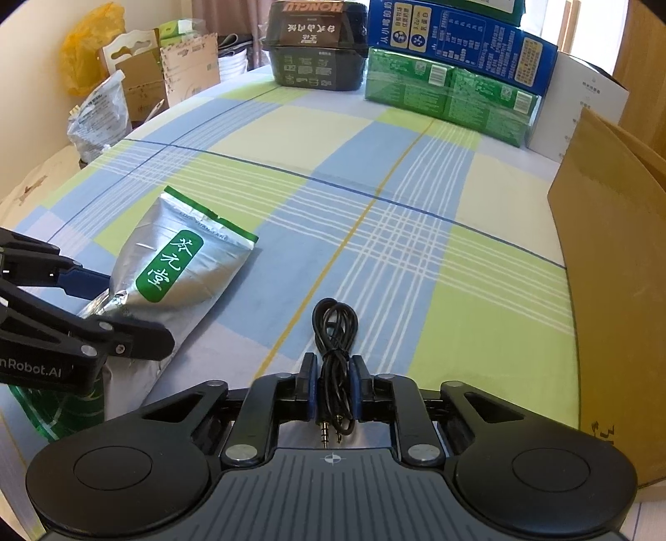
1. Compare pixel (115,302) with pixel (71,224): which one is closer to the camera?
Pixel (115,302)
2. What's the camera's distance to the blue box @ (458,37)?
Approx. 30.3 centimeters
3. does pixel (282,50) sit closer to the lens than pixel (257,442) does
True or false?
False
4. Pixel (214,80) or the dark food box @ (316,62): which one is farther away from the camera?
Pixel (214,80)
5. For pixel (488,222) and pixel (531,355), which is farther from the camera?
Pixel (488,222)
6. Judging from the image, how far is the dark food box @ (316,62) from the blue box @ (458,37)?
Approx. 23.7 centimeters
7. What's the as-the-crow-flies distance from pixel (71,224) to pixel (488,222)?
Approx. 43.2 centimeters
